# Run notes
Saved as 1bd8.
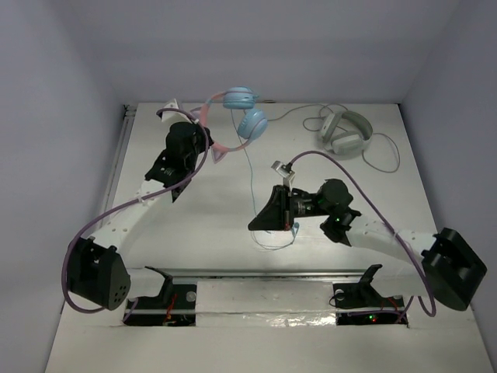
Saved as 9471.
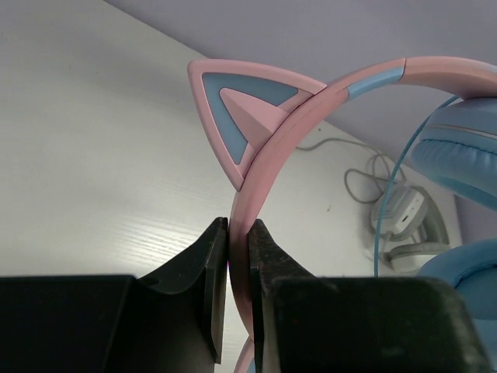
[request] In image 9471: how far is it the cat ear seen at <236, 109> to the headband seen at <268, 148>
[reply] 0.8 inches
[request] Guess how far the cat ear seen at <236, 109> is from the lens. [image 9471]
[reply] 4.6 inches
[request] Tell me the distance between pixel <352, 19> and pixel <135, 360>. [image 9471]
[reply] 19.4 inches
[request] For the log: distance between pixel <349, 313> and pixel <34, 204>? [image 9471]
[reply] 14.5 inches
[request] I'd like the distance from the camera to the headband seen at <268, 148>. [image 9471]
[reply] 4.7 inches
